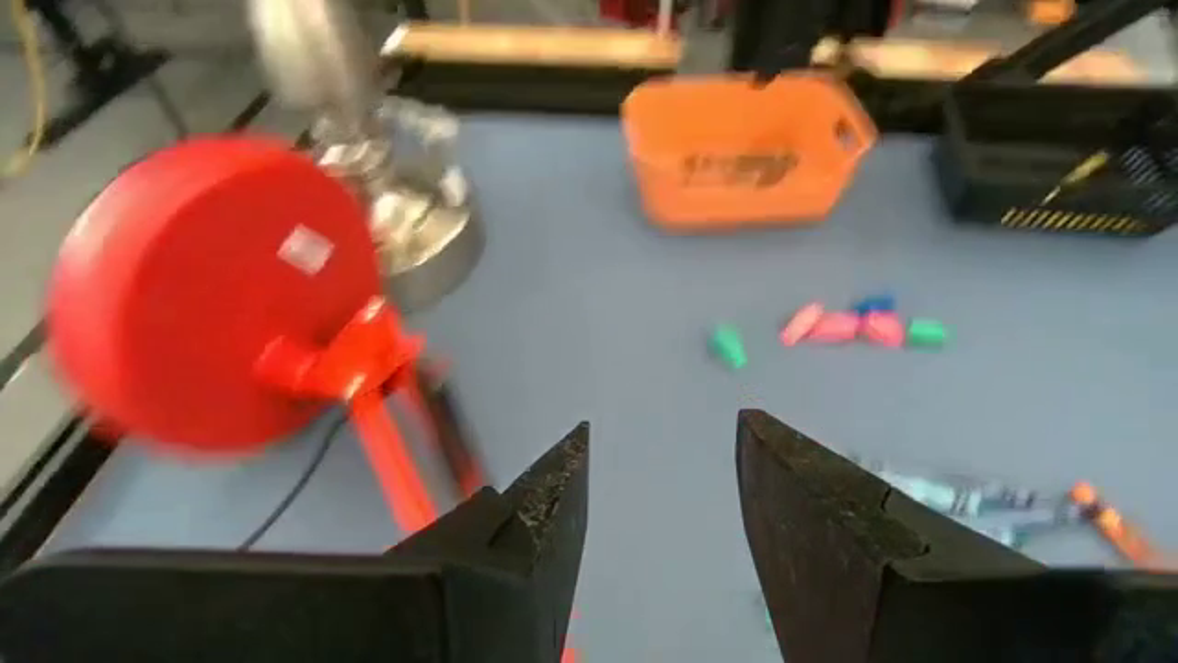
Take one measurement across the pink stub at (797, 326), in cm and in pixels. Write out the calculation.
Actual size ≈ 3.3 cm
Edges: (782, 343), (821, 303)
Size in the image = sqrt((821 - 782)^2 + (343 - 303)^2) = 56 px
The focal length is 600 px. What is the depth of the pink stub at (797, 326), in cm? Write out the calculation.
Depth = focal length * actual size / size in the image = 600 * 3.3 / 56 = 35.4 cm
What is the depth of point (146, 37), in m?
2.628
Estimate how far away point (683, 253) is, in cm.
40.1
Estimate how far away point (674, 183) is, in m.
0.377
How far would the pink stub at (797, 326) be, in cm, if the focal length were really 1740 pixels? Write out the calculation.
Depth = focal length * actual size / size in the image = 1740 * 3.3 / 56 = 102.5 cm
